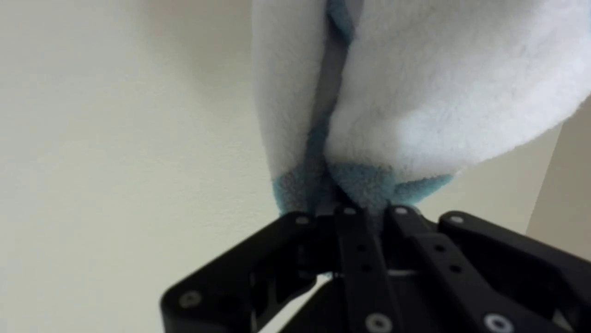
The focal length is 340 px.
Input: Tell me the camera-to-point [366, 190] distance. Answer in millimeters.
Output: roughly 135 mm
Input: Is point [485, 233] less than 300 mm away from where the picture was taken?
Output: yes
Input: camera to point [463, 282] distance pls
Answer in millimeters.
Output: roughly 84 mm
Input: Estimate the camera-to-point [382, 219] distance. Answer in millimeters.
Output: roughly 140 mm
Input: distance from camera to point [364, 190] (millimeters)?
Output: roughly 136 mm
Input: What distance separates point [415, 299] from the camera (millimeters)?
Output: roughly 88 mm
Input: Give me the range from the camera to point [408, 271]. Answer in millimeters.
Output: roughly 103 mm
